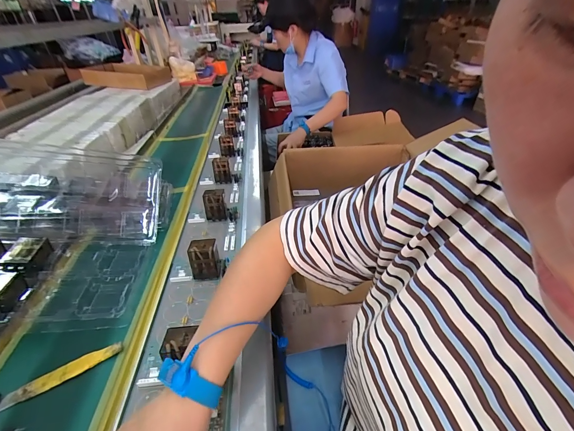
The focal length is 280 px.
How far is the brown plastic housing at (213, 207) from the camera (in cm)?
61.0
